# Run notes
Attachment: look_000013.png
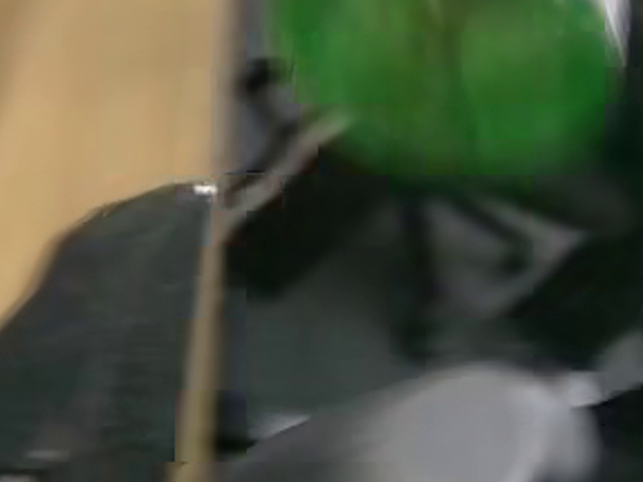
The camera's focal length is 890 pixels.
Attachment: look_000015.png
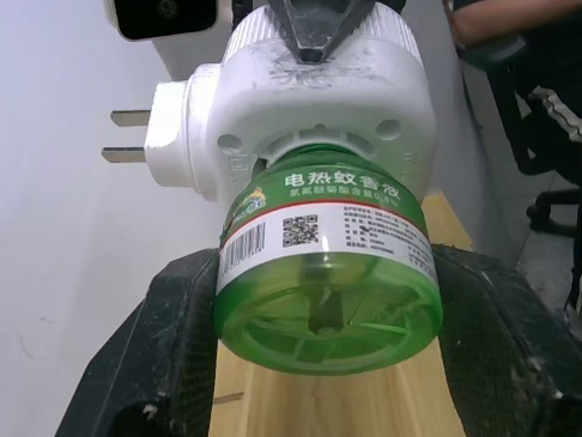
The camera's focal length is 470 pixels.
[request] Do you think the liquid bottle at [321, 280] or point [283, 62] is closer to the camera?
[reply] The liquid bottle at [321, 280].
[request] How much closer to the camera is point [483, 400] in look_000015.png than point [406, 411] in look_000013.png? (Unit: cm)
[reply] 37.7 centimeters.
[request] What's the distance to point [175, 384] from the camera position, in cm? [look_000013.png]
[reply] 7.3 centimeters.
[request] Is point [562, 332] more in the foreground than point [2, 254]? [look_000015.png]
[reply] Yes.
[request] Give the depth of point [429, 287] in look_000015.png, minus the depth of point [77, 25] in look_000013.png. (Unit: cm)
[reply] -37.1 centimeters.
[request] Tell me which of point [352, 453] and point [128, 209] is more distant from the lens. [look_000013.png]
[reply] Point [352, 453].
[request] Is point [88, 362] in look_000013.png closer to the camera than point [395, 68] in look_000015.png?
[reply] Yes.
